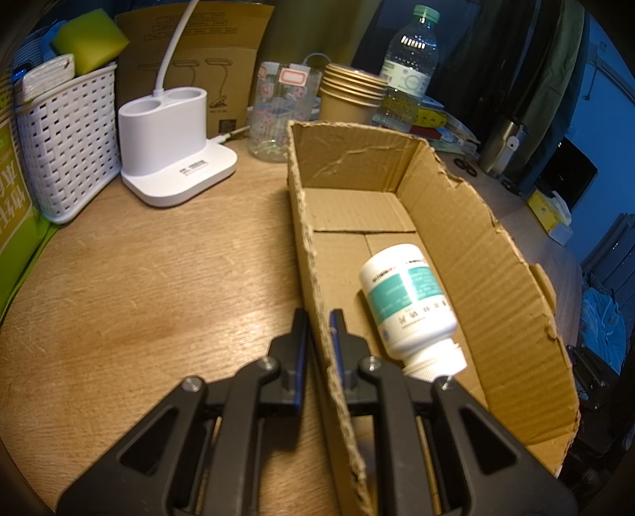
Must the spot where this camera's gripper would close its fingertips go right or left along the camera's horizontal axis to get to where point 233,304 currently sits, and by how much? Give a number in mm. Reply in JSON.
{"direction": "left", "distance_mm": 46}

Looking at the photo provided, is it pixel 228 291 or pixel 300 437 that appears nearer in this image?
pixel 300 437

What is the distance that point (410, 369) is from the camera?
104 mm

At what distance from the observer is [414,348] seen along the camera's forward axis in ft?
0.343

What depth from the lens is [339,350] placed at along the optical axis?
0.280 ft

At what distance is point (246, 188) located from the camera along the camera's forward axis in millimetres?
203

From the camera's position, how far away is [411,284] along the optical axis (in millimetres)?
115

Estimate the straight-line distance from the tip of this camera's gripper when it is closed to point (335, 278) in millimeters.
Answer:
39

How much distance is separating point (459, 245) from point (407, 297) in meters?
0.082

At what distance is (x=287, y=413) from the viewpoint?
6.7 centimetres

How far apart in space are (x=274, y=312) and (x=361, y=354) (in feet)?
0.219

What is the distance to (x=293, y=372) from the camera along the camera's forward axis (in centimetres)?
7.6

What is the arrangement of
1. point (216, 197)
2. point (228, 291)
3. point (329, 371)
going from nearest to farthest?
point (329, 371), point (228, 291), point (216, 197)

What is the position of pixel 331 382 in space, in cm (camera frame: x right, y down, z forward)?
(0.5, 3.9, 6.8)

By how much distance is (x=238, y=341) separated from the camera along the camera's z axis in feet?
0.396

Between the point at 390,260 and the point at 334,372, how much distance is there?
7.4 cm

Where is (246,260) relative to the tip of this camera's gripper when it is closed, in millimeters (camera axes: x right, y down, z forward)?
(-44, -33, 25)

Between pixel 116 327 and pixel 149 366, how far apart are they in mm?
33

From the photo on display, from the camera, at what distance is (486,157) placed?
0.429 metres

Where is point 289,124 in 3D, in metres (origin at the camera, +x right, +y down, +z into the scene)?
(-0.017, -0.094, 0.154)

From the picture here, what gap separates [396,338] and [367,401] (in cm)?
5.2

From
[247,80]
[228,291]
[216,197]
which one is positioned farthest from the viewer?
[247,80]

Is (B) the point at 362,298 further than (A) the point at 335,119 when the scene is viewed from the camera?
No

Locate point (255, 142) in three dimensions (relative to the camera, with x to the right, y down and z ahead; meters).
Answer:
(-0.061, -0.119, 0.229)

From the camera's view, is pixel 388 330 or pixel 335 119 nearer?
pixel 388 330

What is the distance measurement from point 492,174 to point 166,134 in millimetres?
618

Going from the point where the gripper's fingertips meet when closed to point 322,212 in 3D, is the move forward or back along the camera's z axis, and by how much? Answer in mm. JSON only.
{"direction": "forward", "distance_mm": 67}
